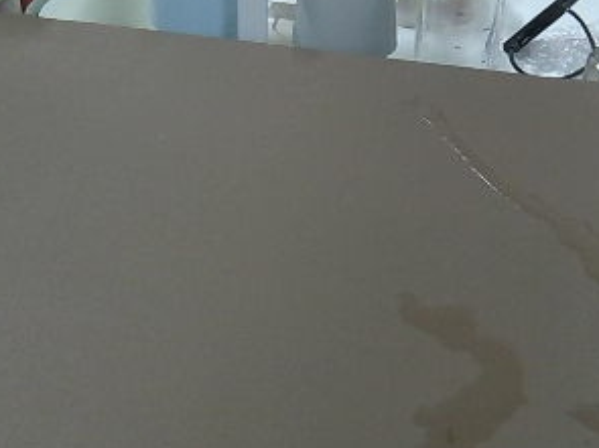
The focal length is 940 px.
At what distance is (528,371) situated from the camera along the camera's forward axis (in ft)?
1.252

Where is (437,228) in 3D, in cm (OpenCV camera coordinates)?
(6.8, 0.2, 45.8)

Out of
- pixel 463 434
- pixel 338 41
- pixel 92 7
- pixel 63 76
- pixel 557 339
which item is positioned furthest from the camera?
pixel 92 7

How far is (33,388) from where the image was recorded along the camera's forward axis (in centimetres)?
37.7

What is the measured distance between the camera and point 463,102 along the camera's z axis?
55.4 centimetres

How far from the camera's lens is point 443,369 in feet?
1.257

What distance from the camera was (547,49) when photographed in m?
0.820

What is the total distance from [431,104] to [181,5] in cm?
20.3

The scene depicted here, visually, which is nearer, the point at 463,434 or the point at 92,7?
the point at 463,434

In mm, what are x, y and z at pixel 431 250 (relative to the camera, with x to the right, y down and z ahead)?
(63, 13, 445)

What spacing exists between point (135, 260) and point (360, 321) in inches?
4.25

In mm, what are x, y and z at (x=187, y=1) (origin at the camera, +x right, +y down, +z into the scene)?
(-75, -151, 649)

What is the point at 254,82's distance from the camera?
0.570 m

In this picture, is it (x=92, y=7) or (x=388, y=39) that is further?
(x=92, y=7)

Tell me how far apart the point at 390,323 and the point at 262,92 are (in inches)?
8.12

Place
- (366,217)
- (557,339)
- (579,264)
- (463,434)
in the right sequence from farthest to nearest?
1. (366,217)
2. (579,264)
3. (557,339)
4. (463,434)

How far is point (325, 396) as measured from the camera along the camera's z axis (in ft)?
1.223

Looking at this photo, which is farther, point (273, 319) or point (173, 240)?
point (173, 240)

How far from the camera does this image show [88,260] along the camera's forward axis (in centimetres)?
43.8

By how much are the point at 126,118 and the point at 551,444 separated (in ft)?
0.982

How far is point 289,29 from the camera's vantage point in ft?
2.148

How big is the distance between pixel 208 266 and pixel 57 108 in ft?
0.539

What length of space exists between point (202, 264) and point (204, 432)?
0.098m
